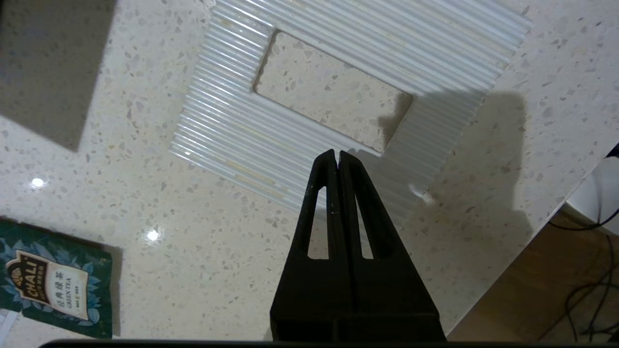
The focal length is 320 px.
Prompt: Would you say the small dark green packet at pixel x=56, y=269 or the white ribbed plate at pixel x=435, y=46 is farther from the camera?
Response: The small dark green packet

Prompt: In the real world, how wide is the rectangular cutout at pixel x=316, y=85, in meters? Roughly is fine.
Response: 0.03 meters

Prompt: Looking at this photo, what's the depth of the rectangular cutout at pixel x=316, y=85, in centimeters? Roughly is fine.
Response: 15 centimeters

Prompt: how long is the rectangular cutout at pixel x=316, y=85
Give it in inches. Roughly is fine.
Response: 3 inches

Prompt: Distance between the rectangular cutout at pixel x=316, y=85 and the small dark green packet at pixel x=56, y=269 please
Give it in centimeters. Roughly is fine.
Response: 19 centimeters

